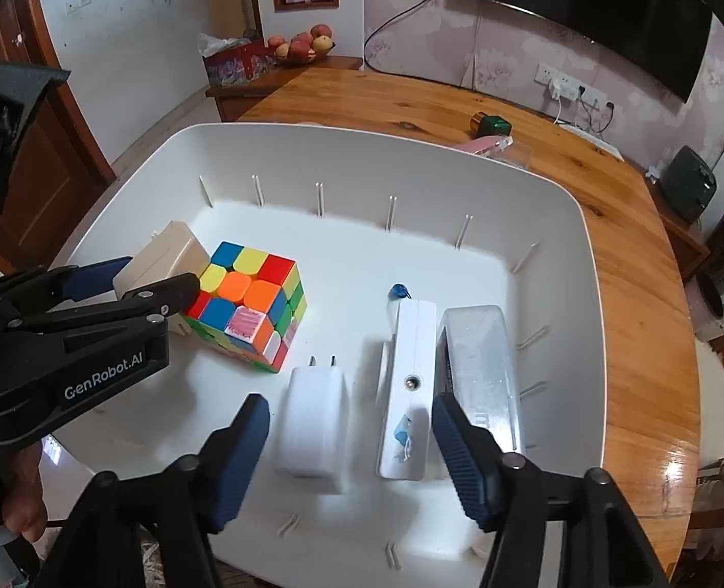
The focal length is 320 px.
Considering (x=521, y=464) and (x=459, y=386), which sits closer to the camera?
(x=521, y=464)

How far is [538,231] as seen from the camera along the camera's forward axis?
20.5cm

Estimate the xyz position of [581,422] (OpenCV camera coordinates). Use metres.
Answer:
(0.104, 0.057, 0.112)

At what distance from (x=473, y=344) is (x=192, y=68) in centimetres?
266.9

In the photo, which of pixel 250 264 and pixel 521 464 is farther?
pixel 250 264

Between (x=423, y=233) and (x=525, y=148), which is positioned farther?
(x=525, y=148)

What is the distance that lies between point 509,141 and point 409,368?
0.879 ft

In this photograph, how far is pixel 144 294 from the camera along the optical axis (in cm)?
11.3

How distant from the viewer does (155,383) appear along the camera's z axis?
0.185 metres

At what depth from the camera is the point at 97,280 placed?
5.36 inches

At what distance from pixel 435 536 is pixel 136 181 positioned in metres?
0.317

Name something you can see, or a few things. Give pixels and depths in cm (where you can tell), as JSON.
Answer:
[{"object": "beige case", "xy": [168, 248], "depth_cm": 15.0}, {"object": "colourful puzzle cube", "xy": [250, 304], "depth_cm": 16.0}, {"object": "clear plastic case", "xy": [480, 360]}, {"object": "white charger", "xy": [314, 421], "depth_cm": 13.8}]

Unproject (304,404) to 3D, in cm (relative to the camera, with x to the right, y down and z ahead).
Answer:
(-2.7, 5.2, 14.2)

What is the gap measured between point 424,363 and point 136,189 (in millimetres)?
233

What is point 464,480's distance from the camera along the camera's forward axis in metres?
0.076

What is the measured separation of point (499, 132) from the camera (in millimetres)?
321

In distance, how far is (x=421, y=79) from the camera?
1162 mm

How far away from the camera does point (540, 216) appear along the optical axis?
197 millimetres
